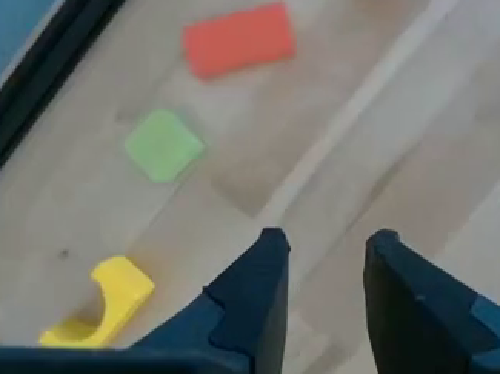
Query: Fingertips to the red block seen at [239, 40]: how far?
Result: approximately 8.1 inches
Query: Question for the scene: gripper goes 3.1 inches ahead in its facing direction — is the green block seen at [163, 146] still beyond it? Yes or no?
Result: yes
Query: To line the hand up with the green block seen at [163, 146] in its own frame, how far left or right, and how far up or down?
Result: left by 3.2 inches, down by 1.4 inches
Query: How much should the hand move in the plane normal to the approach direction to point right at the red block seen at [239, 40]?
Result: left by 1.3 inches, up by 1.1 inches
